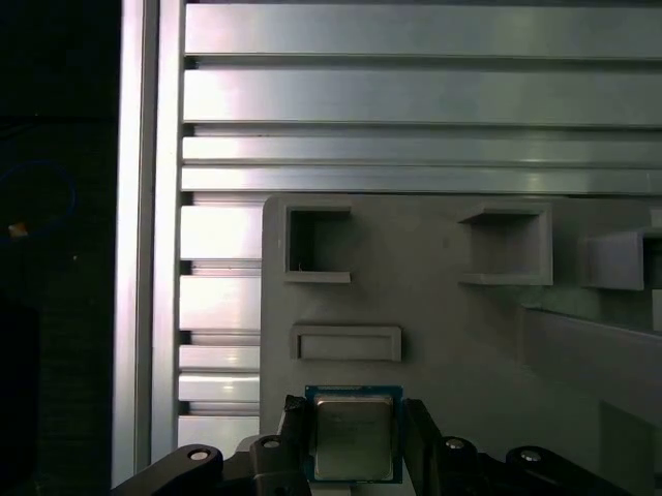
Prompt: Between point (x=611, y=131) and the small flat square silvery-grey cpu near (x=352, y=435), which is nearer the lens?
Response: the small flat square silvery-grey cpu near (x=352, y=435)

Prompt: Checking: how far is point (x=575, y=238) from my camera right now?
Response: about 22.7 cm

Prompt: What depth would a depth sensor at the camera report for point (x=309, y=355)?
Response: about 21.6 cm

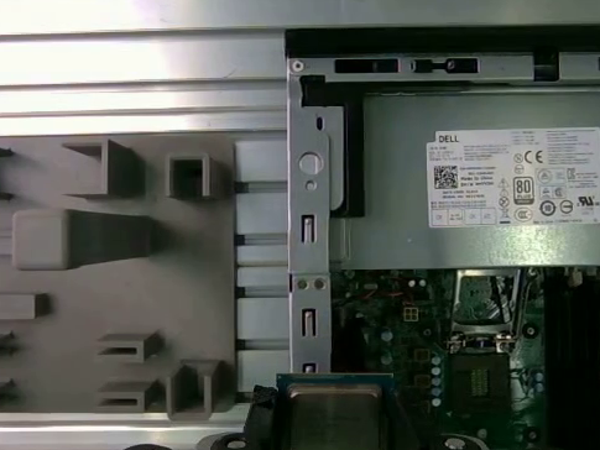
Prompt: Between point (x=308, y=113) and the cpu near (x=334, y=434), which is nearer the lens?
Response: the cpu near (x=334, y=434)

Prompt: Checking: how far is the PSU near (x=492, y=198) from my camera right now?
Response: about 21.3 cm

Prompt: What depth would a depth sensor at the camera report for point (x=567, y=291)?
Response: about 34.4 cm

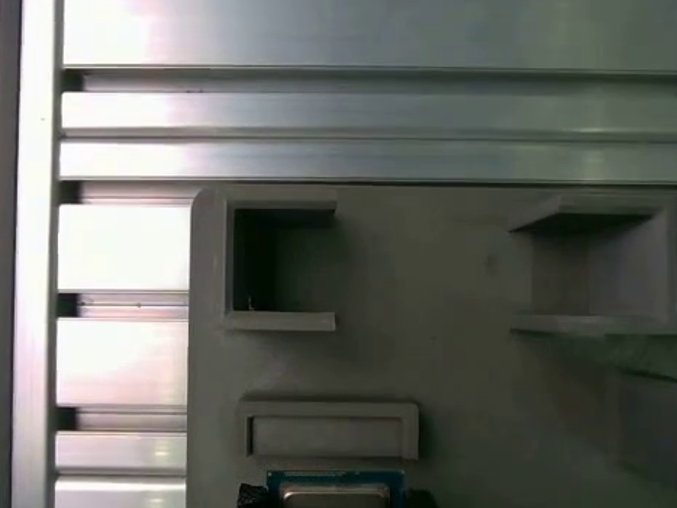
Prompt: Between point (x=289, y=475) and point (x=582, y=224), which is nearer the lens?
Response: point (x=289, y=475)

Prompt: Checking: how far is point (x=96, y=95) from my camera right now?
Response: about 20.3 cm

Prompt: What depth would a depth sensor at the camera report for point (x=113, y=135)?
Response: about 20.3 cm

